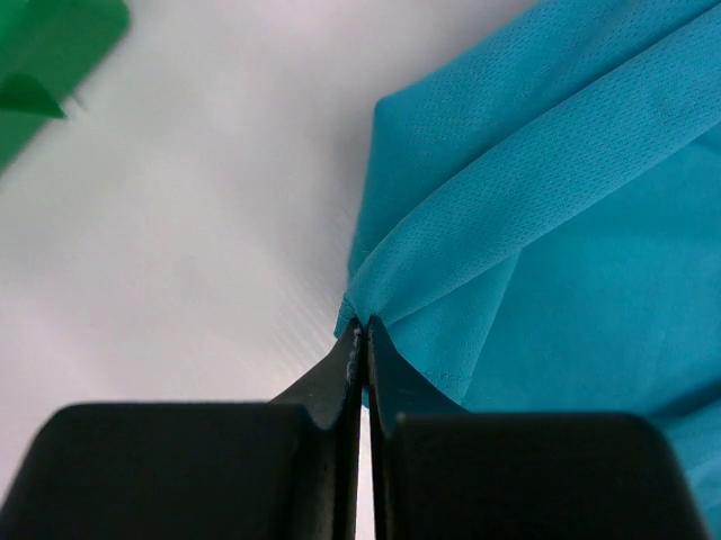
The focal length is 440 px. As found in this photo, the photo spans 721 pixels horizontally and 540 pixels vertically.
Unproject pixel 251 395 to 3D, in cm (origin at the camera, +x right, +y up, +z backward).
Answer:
(-5.7, -6.2, -22.0)

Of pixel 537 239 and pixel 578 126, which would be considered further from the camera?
pixel 537 239

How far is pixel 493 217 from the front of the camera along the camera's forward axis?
155 millimetres

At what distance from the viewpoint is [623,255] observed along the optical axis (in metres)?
0.17

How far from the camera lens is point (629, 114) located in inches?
5.69

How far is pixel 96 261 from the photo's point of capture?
0.703 feet

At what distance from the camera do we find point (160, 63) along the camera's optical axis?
0.18 m

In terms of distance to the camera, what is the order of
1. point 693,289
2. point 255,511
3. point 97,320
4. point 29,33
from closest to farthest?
1. point 255,511
2. point 29,33
3. point 693,289
4. point 97,320

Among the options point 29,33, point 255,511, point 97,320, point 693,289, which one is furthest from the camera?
point 97,320

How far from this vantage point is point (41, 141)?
0.20 meters

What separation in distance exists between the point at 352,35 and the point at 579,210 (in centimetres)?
10.7

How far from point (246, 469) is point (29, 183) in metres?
0.24

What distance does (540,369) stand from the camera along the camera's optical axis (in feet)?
0.61

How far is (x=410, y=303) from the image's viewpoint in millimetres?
163

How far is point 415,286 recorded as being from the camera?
161 mm

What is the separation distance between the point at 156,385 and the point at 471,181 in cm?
18.8

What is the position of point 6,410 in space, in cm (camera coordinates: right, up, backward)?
(-20.7, -8.0, -25.1)

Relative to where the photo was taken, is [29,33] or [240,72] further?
[240,72]

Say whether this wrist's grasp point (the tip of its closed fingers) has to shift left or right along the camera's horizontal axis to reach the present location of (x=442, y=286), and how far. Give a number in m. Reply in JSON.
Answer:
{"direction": "right", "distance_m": 0.029}

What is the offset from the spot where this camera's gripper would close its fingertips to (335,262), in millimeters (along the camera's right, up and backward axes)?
(-12, 23, -45)

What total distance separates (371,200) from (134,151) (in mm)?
110

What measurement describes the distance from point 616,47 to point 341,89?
0.321 feet

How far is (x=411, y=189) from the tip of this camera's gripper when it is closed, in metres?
0.06

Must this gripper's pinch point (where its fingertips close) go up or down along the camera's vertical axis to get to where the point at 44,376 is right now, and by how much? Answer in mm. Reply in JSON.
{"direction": "down", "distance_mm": 39}

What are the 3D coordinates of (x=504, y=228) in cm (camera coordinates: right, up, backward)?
(4.8, 1.5, -15.6)

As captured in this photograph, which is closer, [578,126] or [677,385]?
[578,126]

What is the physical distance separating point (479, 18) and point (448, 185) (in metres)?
0.06
